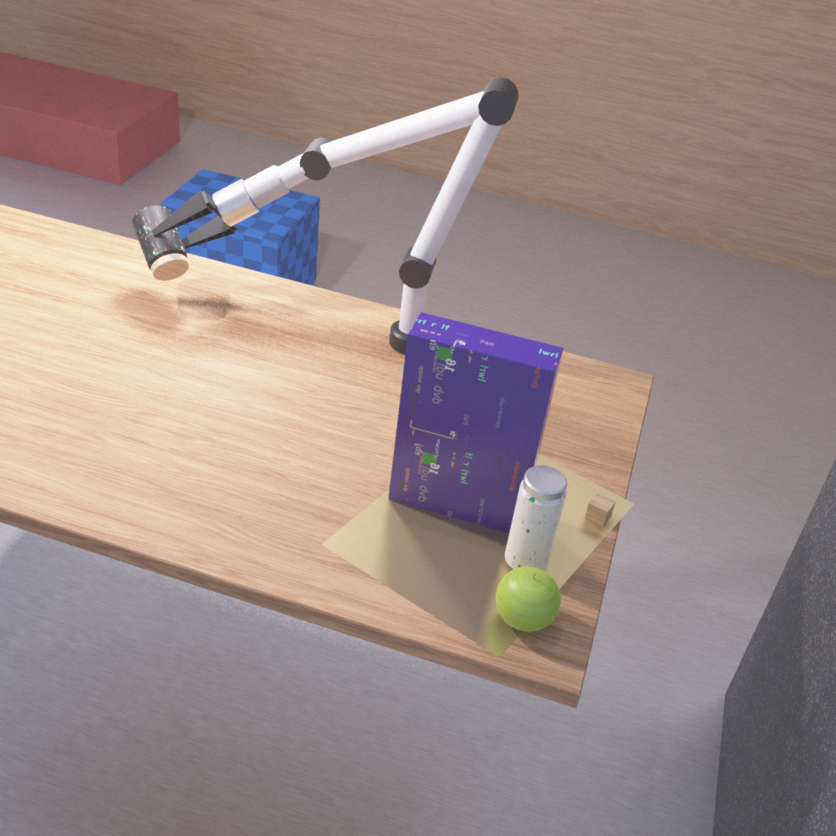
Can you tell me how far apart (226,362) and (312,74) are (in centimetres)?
261.6

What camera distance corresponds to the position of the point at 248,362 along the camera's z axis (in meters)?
1.690

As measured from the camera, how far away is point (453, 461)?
1.389 meters

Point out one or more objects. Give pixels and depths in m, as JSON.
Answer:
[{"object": "box", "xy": [470, 419], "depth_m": 1.339}]

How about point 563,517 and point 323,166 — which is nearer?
point 563,517

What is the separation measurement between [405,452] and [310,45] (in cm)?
294.0

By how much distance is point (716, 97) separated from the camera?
3.521 m

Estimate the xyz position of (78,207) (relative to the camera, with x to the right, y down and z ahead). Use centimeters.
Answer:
(-118.6, -73.4, 356.9)

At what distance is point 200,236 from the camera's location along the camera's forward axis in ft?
5.836

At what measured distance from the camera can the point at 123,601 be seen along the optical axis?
87.40 inches

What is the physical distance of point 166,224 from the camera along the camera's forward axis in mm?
1710

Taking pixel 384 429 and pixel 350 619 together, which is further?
pixel 384 429

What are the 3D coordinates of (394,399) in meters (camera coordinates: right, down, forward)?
(-0.038, -0.030, 1.653)

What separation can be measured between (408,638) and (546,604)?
176 millimetres

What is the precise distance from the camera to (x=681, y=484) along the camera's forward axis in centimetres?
273.1

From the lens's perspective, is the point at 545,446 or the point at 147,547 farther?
the point at 545,446

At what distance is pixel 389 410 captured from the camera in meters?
1.627

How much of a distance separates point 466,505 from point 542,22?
265.0 centimetres
